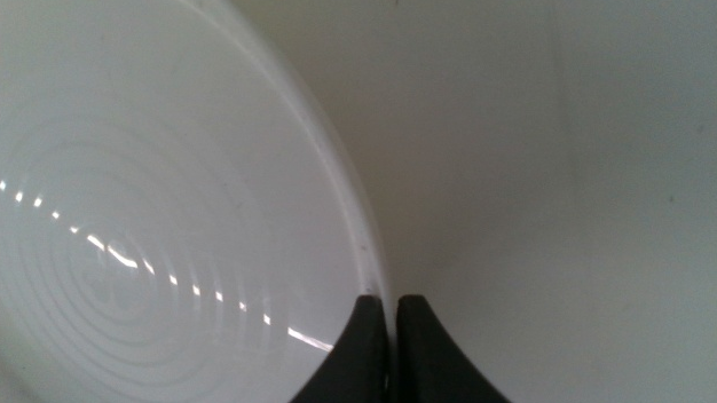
the surface at 317,49 camera depth: 12.3 centimeters.
more distant of the surface at 345,389 / the surface at 88,365: The surface at 88,365.
depth to the white dish at 155,214: 13.8 centimeters.
camera depth of the surface at 14,261: 15.2 centimeters.
the white dish at 155,214 to the surface at 88,365 dist: 5.7 centimeters.
camera-to-surface at 519,148 distance: 11.8 centimeters.
